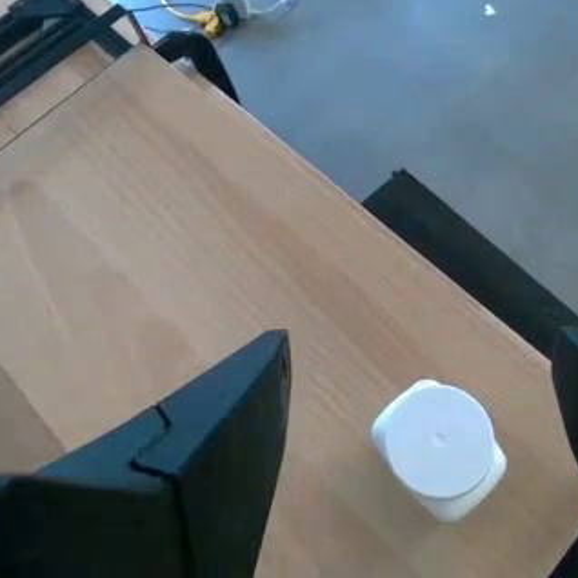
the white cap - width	1.5 inches
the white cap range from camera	8.2 inches
